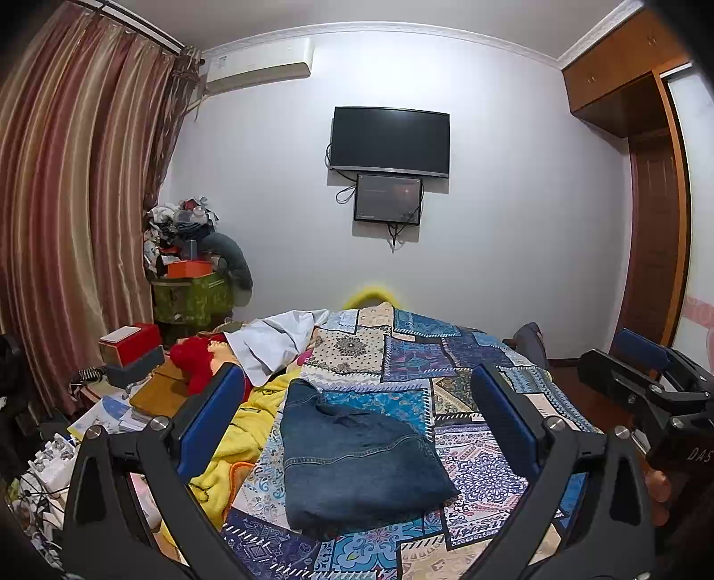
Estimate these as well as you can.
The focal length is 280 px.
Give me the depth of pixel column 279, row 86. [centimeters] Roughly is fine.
approximately 156 centimeters

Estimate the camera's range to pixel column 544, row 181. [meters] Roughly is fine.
approximately 1.52 meters

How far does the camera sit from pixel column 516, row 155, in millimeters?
approximately 1511 millimeters

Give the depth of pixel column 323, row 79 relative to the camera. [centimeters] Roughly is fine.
approximately 153 centimeters

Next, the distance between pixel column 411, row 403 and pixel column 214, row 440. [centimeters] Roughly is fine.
approximately 59 centimeters

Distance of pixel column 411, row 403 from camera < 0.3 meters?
no

